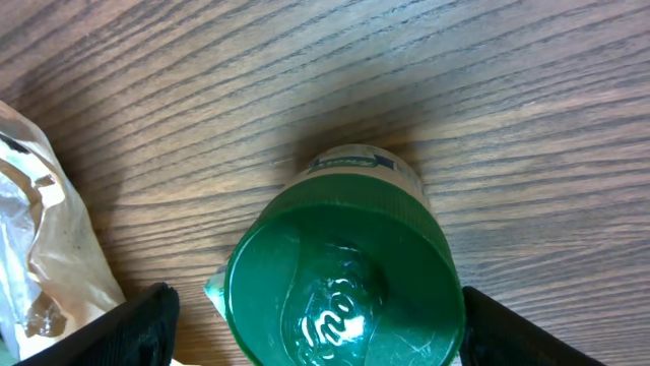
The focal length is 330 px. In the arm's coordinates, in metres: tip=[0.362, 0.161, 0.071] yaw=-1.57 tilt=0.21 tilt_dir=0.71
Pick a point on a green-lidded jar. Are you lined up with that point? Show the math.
Green-lidded jar: pixel (335, 293)
Spot straight below the gripper: (321, 302)
Offset right in the image ≈ 0.005 m
Offset up in the image ≈ 0.007 m
Image right, in the arm's axes = (cos(yaw), sin(yaw)) = (cos(-1.57), sin(-1.57)) = (0.001, -1.000)
Image up, in the arm's axes = (-sin(yaw), cos(yaw)) = (1.000, 0.001)
Move = offset right × image right + offset up × image up = 0.005 × (0.001, -1.000) + 0.007 × (1.000, 0.001) = (0.007, -0.005) m
Goal = tip + move = (0.362, 0.161) + (0.007, -0.005) = (0.369, 0.156) m
Distance to move = √(0.007² + (-0.005)²) = 0.009 m
Lined up (within 0.02 m)? 0.009 < 0.02, so yes
